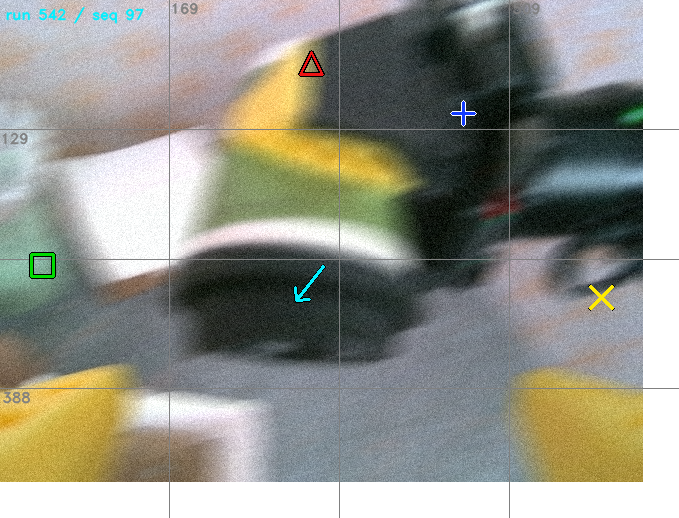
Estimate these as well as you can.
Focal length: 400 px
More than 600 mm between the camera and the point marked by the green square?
No
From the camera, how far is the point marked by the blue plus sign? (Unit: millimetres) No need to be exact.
124 mm
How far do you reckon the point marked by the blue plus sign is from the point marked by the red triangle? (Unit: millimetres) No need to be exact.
51 mm
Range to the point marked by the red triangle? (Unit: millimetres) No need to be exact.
126 mm
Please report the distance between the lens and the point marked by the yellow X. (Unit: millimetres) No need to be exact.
614 mm
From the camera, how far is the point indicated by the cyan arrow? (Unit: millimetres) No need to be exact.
105 mm
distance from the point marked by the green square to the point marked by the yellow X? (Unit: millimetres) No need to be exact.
766 mm
